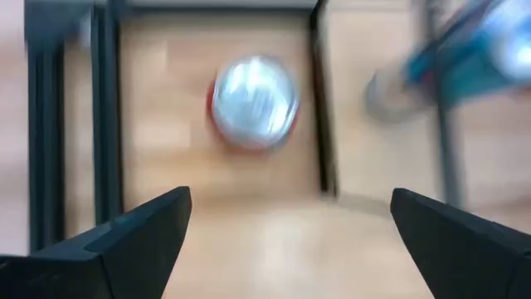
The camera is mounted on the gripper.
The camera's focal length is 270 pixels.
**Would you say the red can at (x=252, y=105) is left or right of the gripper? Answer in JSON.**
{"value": "left"}

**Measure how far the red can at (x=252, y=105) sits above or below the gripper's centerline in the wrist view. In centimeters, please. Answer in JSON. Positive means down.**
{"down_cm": -2.6}

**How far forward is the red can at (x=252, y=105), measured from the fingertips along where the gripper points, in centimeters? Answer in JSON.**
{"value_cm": 7.0}

